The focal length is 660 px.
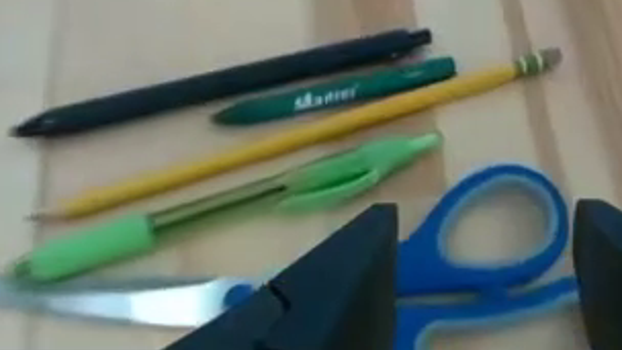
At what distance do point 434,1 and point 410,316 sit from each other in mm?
127

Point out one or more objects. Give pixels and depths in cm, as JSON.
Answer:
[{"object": "yellow pencil", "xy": [305, 140], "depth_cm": 23.5}, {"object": "dark pen", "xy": [224, 84], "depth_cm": 24.2}, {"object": "green pen", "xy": [232, 201], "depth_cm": 22.6}, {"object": "green marker", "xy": [334, 99], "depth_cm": 23.9}]

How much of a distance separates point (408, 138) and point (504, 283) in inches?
2.44

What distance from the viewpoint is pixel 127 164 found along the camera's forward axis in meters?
0.24

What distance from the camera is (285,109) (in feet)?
0.78

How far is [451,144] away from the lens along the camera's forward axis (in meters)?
0.23

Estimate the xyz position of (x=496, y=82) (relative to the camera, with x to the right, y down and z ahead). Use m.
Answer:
(0.070, -0.035, 0.242)

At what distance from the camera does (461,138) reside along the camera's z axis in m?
0.24

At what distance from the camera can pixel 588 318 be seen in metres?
0.09

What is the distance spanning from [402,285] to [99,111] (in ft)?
0.39

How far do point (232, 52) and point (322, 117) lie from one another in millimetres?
43

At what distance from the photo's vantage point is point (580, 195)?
225 mm

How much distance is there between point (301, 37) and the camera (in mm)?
254

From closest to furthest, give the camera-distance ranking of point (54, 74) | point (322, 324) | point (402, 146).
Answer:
point (322, 324), point (402, 146), point (54, 74)

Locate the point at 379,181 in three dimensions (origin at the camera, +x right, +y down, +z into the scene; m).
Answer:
(0.024, 0.002, 0.226)

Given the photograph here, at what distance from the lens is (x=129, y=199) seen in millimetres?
231

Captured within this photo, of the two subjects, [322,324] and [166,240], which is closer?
[322,324]

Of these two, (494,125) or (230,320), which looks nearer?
(230,320)
